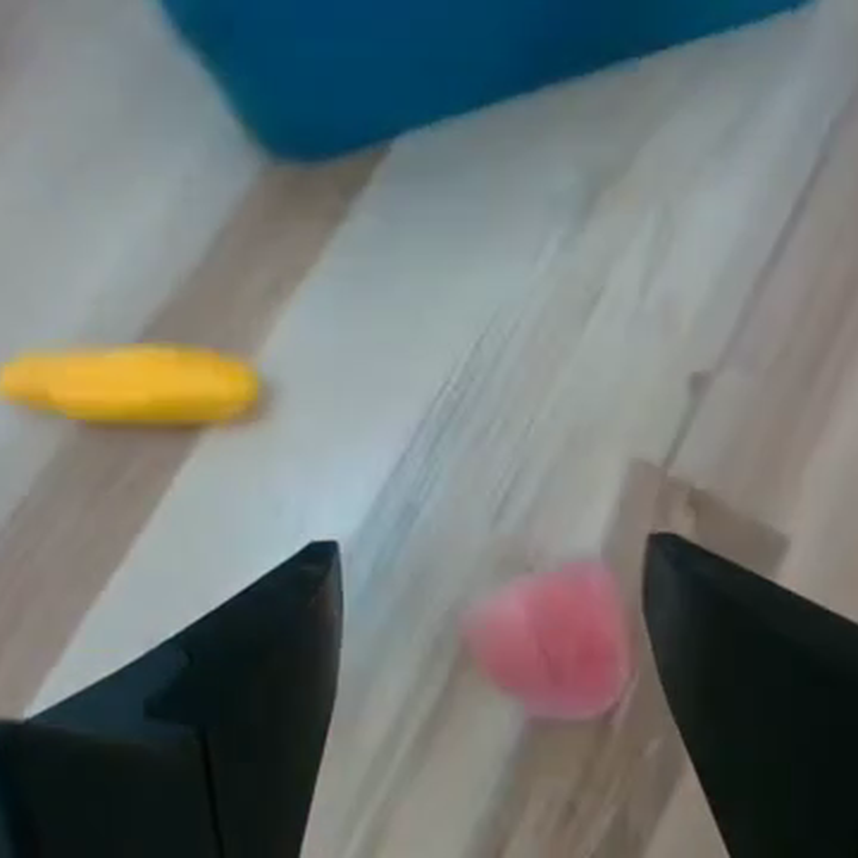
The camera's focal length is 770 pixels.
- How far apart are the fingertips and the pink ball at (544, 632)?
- roughly 68 mm
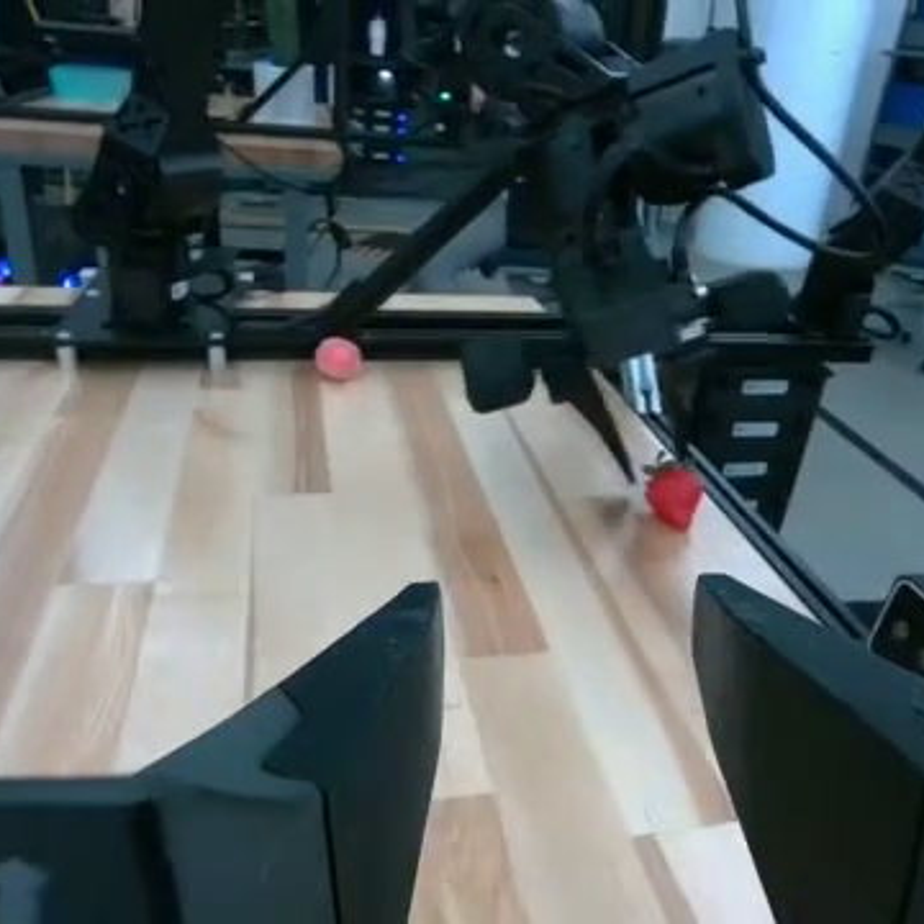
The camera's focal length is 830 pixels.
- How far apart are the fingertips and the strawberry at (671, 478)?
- roughly 405 mm
